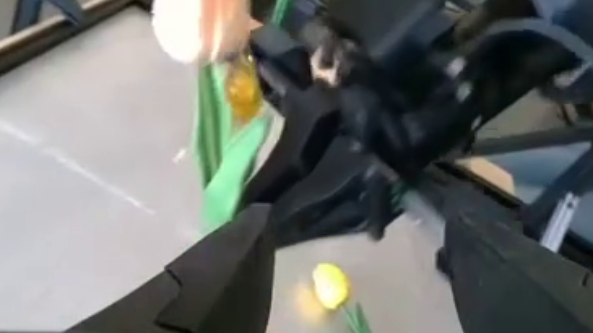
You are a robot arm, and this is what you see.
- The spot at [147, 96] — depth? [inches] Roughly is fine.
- Approx. 26 inches
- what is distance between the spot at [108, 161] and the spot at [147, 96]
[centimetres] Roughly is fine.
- Approx. 13 centimetres
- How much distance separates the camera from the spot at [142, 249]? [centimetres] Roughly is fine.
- Approx. 51 centimetres
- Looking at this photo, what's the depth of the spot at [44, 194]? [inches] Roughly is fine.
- Approx. 20 inches
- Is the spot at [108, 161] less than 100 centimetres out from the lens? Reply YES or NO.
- YES
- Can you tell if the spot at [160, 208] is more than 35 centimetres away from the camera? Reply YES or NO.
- YES
